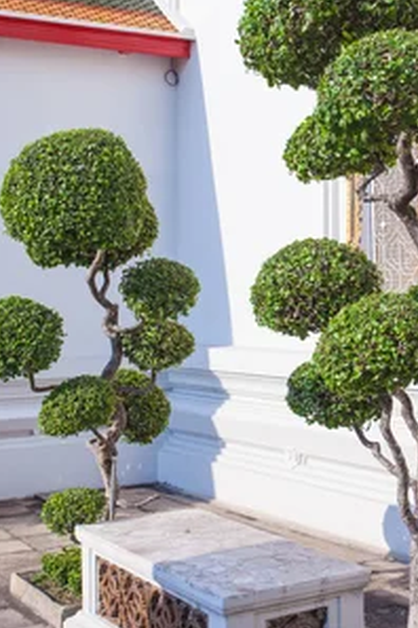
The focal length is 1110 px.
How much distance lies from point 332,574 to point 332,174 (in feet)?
4.50

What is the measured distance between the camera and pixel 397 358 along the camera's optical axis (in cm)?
287

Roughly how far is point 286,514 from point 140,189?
8.96ft

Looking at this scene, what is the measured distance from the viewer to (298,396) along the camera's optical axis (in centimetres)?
339

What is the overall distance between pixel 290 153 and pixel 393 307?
0.61 meters

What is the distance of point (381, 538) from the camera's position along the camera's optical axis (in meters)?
5.95

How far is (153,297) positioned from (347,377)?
220 centimetres

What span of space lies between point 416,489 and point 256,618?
2.30 ft

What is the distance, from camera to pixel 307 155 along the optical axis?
10.5ft

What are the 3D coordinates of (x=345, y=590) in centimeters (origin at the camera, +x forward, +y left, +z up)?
(373, -46, -92)

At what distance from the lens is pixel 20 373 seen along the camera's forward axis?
194 inches

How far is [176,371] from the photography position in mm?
7962

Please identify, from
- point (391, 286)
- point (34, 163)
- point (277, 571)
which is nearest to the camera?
point (277, 571)

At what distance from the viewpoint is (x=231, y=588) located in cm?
357

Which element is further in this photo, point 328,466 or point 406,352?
point 328,466

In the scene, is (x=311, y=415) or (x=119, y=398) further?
(x=119, y=398)

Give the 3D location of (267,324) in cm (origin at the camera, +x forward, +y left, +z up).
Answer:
(346, -18, -3)

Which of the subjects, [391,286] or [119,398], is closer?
[119,398]

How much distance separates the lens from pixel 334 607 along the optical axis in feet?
12.3

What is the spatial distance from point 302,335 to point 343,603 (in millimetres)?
979

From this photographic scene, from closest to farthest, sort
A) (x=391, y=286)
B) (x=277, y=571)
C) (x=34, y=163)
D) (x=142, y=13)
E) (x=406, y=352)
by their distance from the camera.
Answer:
(x=406, y=352)
(x=277, y=571)
(x=34, y=163)
(x=391, y=286)
(x=142, y=13)

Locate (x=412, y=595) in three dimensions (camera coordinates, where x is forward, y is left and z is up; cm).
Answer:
(324, -59, -82)

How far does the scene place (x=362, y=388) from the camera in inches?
116
